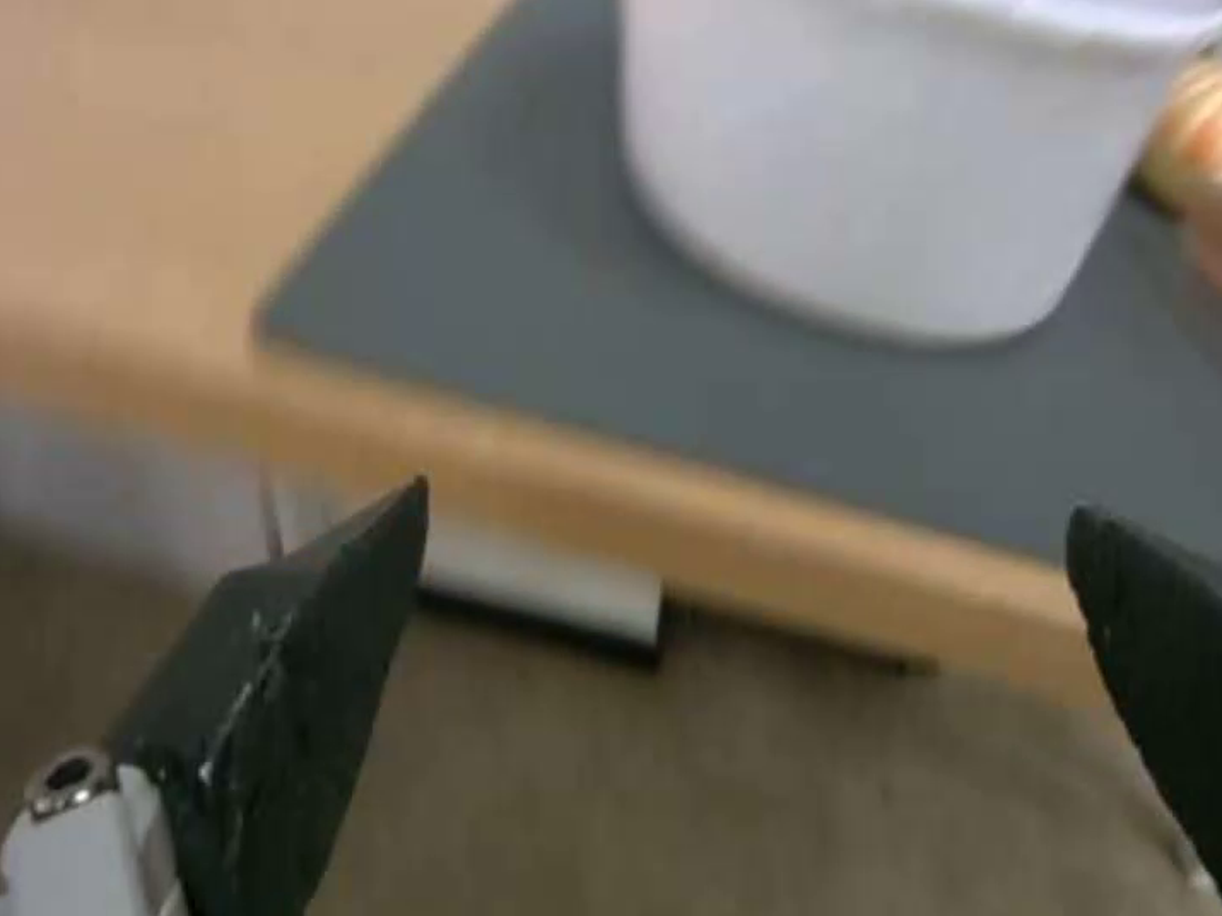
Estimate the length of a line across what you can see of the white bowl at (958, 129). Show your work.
True span ~ 18.9 cm
Endpoints: (622, 129), (1149, 129)
Span in pixels = 1149 - 622 = 527 px
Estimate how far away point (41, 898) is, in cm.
6.5
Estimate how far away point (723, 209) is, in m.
0.303
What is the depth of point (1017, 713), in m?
1.299
